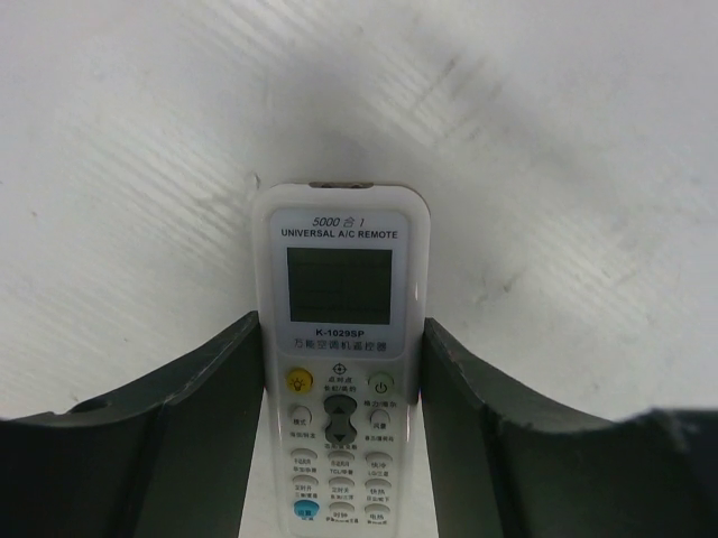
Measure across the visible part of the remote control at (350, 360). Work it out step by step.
True size ≈ 4.7 cm
Edges: (265, 360), (417, 360)
Size in pixels = 417 - 265 = 152 px
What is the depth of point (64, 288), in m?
0.15
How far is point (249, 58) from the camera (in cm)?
12.7
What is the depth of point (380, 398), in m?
0.14
